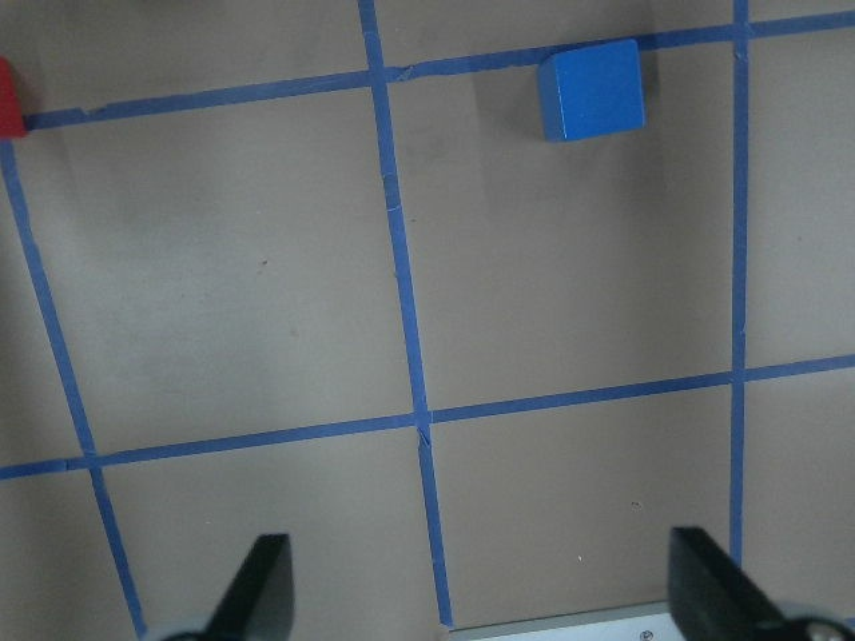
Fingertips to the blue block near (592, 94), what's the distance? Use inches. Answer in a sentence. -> The gap between the jaw tips and the blue block near (592, 94) is about 11.3 inches.
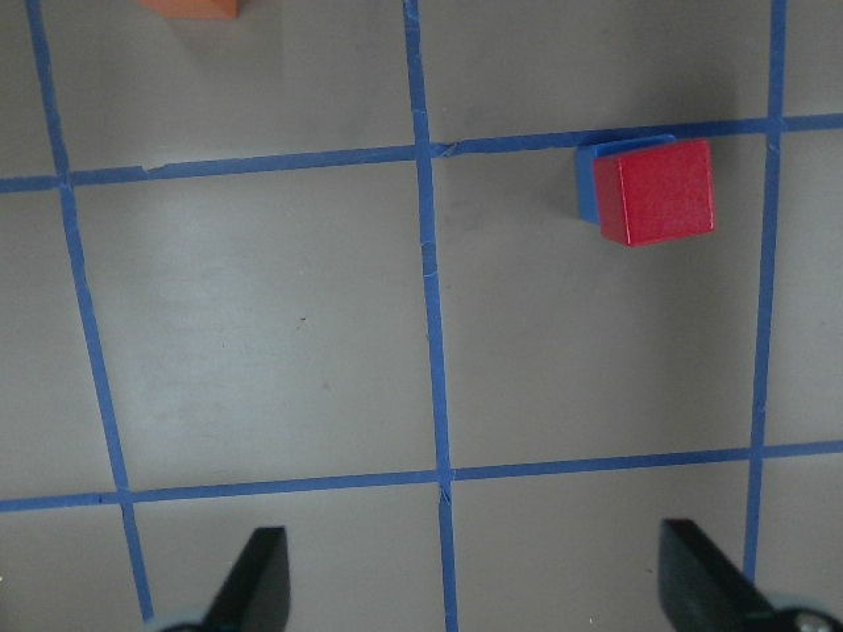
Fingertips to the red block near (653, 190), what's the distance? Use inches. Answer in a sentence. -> The gap between the jaw tips and the red block near (653, 190) is about 9.2 inches.
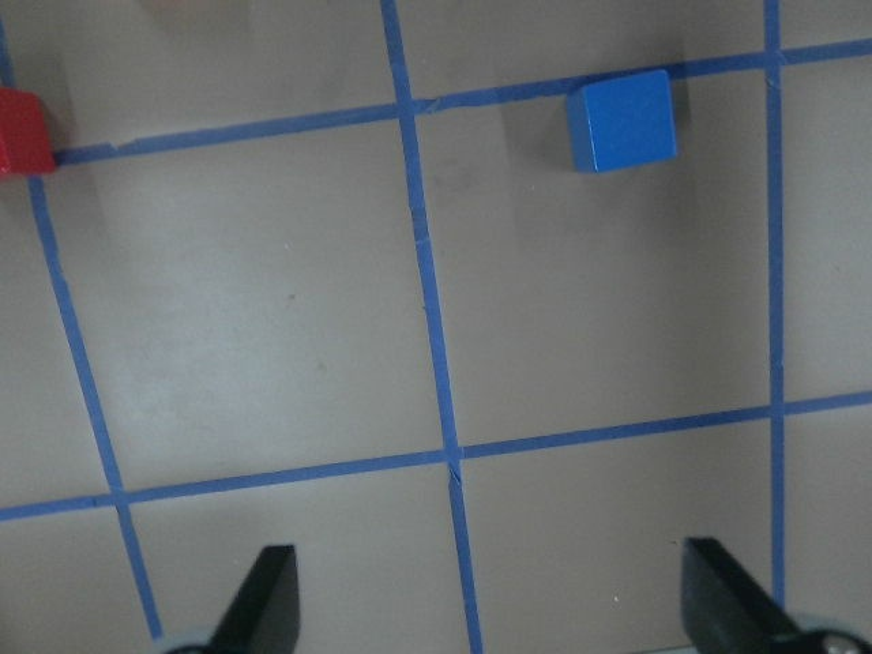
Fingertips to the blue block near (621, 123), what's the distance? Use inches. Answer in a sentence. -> The gap between the jaw tips and the blue block near (621, 123) is about 11.1 inches.
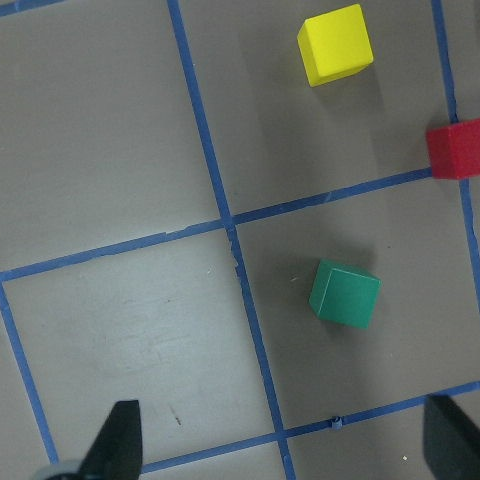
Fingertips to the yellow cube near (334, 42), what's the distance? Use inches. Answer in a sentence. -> The gap between the jaw tips and the yellow cube near (334, 42) is about 13.2 inches.
